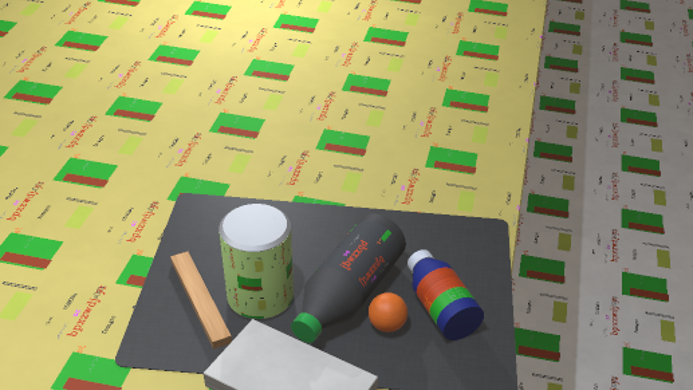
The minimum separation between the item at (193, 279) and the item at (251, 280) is 1.5 cm.
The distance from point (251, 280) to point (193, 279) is 10.3 cm.
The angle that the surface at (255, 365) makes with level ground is 0 degrees.
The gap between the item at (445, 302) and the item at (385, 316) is 2.1 cm.
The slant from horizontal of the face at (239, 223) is 0 degrees.
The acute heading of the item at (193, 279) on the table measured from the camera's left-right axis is 64 degrees.
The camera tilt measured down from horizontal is 39 degrees.
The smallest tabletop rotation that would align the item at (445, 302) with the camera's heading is 24 degrees.
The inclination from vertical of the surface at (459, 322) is 0 degrees.
